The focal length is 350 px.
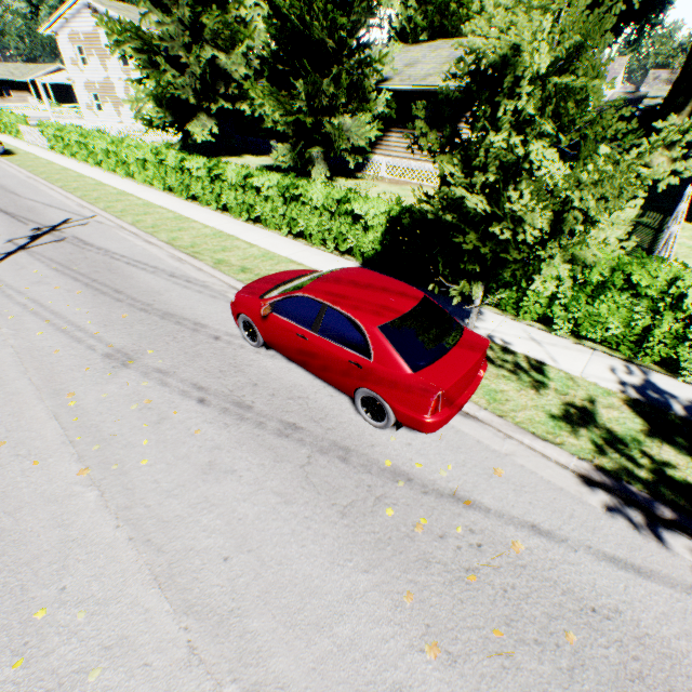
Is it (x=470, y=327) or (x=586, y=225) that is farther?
(x=470, y=327)

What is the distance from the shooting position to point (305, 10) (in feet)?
46.7

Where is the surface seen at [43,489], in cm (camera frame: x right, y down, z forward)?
(-378, 179, 433)

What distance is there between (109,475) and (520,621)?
5.01m

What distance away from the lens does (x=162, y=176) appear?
15.8m

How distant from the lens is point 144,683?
2.94 meters

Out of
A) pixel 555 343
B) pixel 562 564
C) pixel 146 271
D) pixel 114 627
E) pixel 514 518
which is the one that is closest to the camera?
pixel 114 627

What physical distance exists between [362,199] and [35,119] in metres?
64.6

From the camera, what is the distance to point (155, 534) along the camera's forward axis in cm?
393

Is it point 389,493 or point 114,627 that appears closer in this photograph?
point 114,627

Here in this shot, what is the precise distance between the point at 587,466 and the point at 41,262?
13586mm

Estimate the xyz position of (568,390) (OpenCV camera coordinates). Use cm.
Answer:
(378, 76, 589)

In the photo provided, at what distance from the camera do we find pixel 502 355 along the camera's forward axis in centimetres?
666

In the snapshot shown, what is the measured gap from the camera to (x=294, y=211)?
1097 centimetres

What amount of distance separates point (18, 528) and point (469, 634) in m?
4.99

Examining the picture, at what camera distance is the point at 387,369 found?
466 cm

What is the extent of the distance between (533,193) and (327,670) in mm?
5114

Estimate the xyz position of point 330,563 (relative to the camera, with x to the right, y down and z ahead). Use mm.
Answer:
(-169, 2348, 3729)

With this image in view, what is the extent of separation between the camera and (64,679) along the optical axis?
9.68 feet

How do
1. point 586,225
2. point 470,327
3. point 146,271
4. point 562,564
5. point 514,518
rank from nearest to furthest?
point 562,564 < point 514,518 < point 586,225 < point 470,327 < point 146,271

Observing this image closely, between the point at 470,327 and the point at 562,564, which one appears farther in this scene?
the point at 470,327

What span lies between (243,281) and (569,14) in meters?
7.49

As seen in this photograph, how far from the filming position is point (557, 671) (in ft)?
10.1
